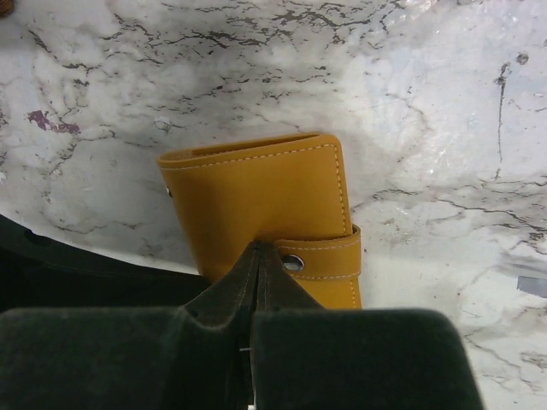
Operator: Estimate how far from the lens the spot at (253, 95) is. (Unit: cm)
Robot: Around 13.4 centimetres
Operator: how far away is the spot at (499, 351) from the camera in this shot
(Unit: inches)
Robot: Around 7.1 inches
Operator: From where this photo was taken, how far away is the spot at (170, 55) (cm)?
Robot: Around 13.2 centimetres
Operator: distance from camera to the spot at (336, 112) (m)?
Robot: Around 0.132 metres
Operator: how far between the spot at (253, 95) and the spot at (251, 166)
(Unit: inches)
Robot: Around 1.2 inches
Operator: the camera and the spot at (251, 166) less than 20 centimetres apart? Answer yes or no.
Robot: Yes
